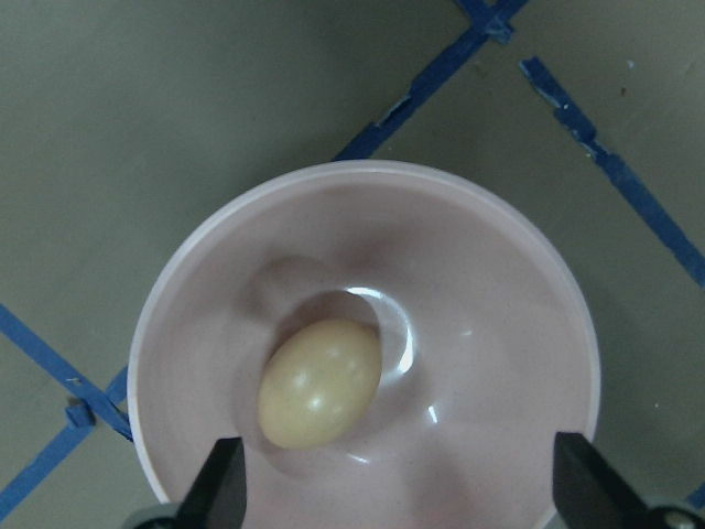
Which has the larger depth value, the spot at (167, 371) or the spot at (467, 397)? spot at (467, 397)
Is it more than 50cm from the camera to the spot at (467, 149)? nope
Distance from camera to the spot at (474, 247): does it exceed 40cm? nope
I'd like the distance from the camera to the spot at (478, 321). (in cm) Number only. 21.3
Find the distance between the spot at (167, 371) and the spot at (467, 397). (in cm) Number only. 12.2
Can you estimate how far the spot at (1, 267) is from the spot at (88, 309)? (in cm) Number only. 4.0
